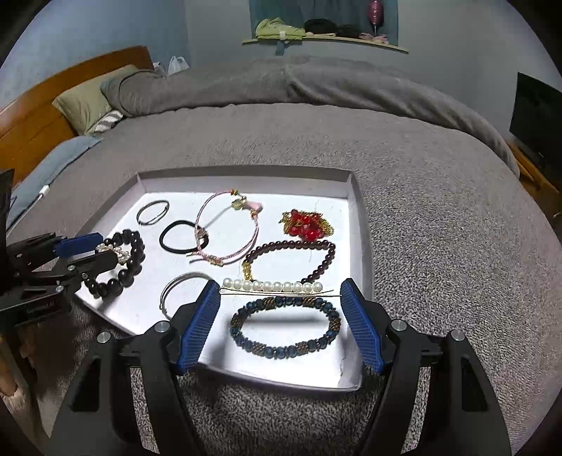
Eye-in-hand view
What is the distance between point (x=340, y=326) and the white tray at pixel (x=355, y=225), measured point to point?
8.8 centimetres

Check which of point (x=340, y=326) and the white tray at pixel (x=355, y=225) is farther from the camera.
The white tray at pixel (x=355, y=225)

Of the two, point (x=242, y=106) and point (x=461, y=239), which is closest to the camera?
Point (x=461, y=239)

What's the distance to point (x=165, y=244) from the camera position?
20.0 centimetres

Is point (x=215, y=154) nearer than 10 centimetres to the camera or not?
No

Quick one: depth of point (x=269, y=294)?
11.7 centimetres

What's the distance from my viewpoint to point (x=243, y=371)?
11.4 centimetres

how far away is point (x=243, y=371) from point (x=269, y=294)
5.6 centimetres

